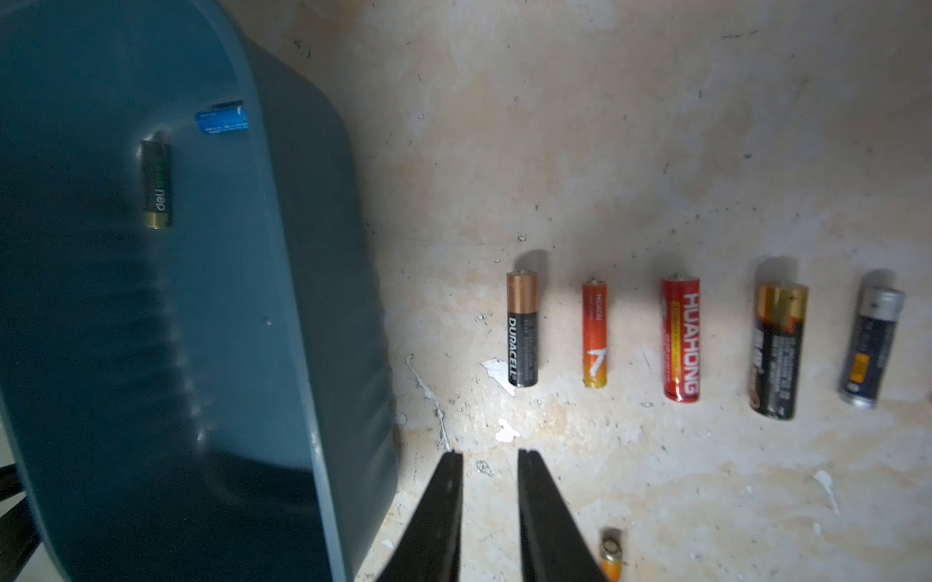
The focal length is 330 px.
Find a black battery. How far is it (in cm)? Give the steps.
Position in the image: (781, 298)
Edge pixels: (770, 417), (783, 283)
Size in pixels = sqrt((783 - 770)^2 + (417 - 283)^2) = 135 px
Real size ≈ 4.9 cm
Depth = focal length * real size / size in pixels = 330 * 4.9 / 135 = 12.0 cm
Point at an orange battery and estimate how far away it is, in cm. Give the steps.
Position in the image: (593, 287)
Edge pixels: (594, 278), (595, 387)
Size in pixels = sqrt((595 - 594)^2 + (387 - 278)^2) = 109 px
Real size ≈ 4.4 cm
Depth = focal length * real size / size in pixels = 330 * 4.4 / 109 = 13.3 cm
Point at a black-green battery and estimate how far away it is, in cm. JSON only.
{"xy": [157, 160], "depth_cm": 17.5}
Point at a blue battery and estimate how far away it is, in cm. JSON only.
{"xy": [224, 118], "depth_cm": 16.0}
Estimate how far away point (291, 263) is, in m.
0.101
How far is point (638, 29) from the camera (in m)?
0.127
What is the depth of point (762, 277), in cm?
13.1
